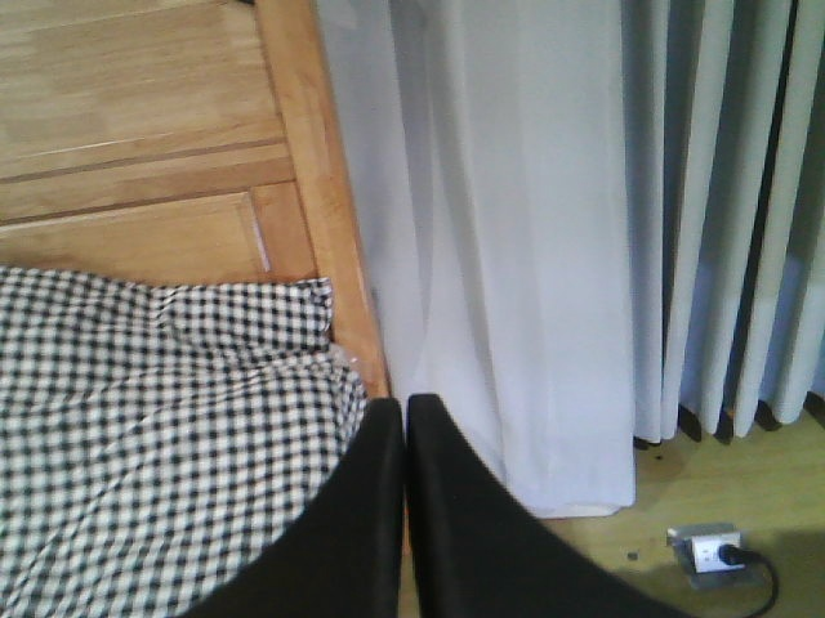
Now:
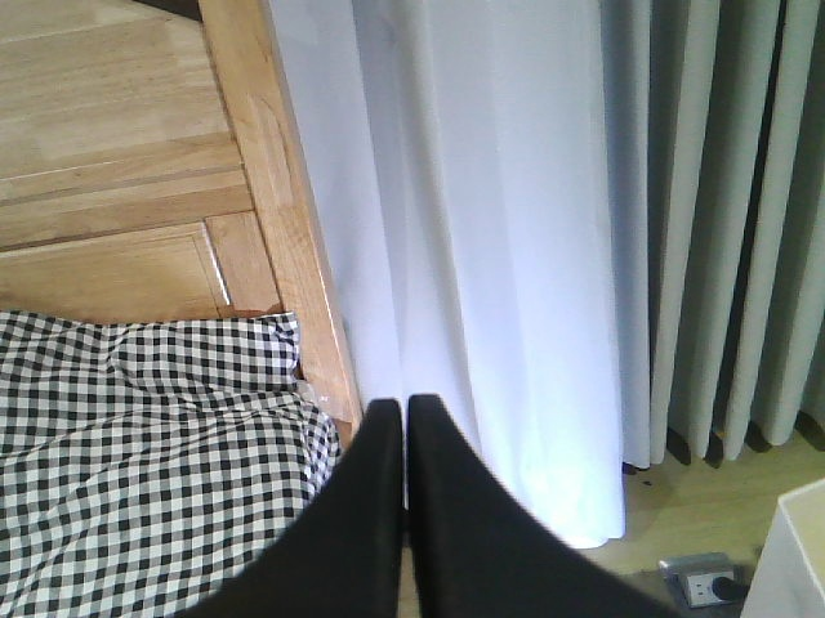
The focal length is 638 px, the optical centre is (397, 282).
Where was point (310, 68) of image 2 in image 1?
[347, 51]
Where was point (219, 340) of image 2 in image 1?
[259, 302]
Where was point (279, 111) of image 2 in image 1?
[320, 89]
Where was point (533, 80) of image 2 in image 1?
[556, 64]
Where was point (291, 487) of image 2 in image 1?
[326, 431]
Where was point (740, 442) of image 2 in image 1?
[750, 420]
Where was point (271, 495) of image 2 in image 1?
[307, 436]
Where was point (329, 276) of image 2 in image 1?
[361, 246]
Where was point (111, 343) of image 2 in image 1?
[161, 302]
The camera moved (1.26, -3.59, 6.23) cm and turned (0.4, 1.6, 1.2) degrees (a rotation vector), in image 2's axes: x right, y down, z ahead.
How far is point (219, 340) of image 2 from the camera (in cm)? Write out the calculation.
Same point in image 1: (259, 302)
Lens distortion: small
Corrected for the turn = (259, 302) rotated by (-0.4, -1.6, -1.2) degrees = (241, 310)
Parallax in y = 310 - 340 = -30 px
Pixels from centre = 310 - 282 = 28 px
Depth = (focal length * move down - pixels from centre * move ahead) / parallax = (638 * (-3.59) - 28 * 6.23) / (-30) = (-2290.42 - 174.44) / (-30) = -2464.86 / (-30) = 82.2 cm
